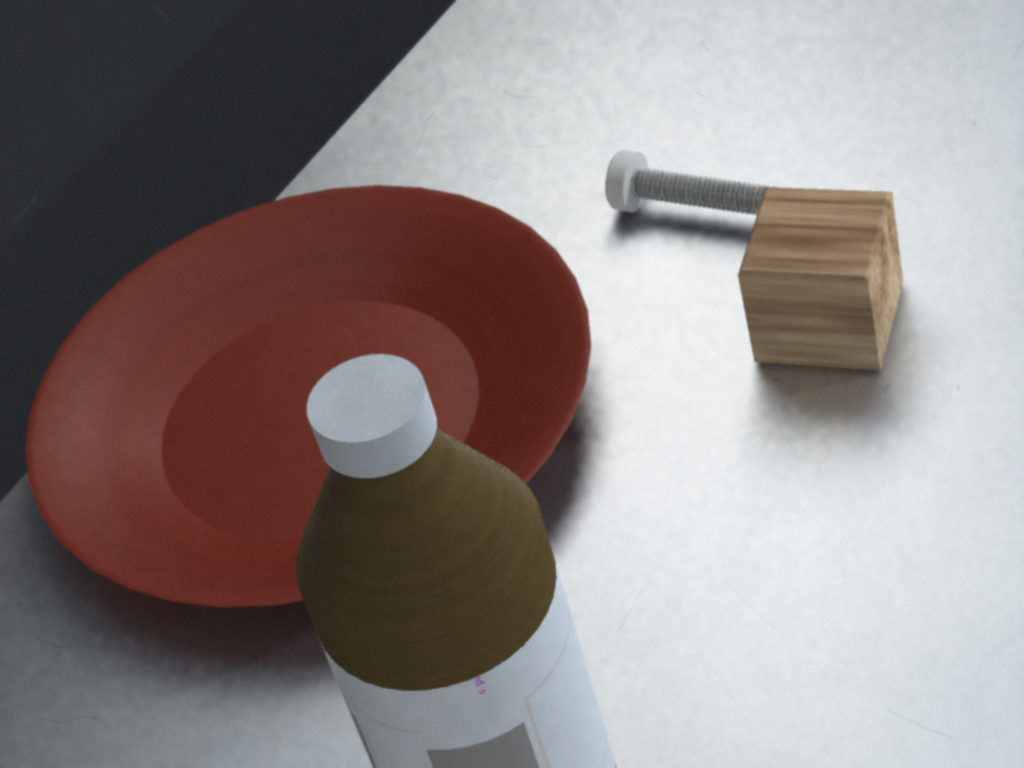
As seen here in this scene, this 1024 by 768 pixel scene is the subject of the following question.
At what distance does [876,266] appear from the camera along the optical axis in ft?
2.620

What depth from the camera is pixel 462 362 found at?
0.858 metres

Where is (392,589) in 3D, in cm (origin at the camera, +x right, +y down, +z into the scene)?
(-3.0, 5.2, 60.1)

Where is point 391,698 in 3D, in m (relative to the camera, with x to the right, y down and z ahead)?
(-0.031, 0.082, 0.623)

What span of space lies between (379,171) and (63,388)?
162 mm

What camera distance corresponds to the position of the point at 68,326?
1143 millimetres

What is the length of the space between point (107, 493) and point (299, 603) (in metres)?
0.087

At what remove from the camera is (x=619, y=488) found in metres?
0.805

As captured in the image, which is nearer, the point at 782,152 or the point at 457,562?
the point at 457,562

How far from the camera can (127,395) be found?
87.3 centimetres

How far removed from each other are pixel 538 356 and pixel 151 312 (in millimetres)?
156

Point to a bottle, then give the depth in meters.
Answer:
(438, 589), 0.601 meters

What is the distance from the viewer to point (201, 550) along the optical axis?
2.663ft

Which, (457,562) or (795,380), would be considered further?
(795,380)

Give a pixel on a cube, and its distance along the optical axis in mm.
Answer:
(822,277), 793 mm

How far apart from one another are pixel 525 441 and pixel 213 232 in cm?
17.5

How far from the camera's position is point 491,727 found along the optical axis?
632mm

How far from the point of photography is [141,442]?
85.9 centimetres

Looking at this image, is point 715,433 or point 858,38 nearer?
point 715,433
